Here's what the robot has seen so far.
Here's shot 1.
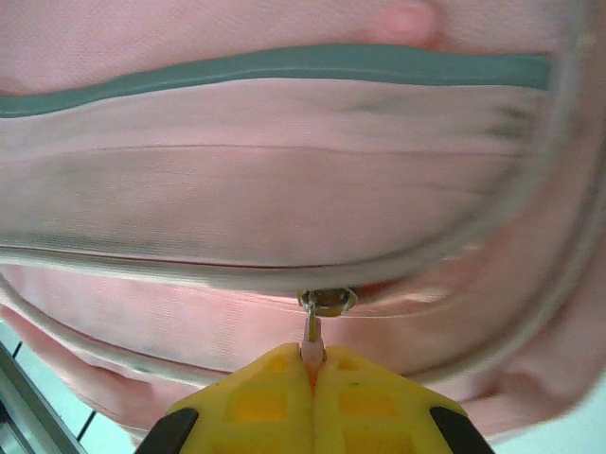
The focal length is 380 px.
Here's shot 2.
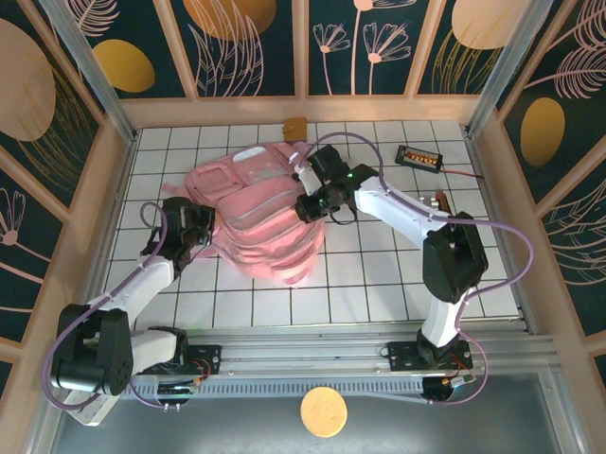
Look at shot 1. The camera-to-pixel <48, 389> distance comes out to 0.32 metres.
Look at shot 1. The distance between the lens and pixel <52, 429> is 0.31 metres.
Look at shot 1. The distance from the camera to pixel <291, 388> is 0.07 metres.
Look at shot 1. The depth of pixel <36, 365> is 0.32 metres.
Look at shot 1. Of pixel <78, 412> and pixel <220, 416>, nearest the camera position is pixel <220, 416>.
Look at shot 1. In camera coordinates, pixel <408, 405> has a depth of 0.06 metres.
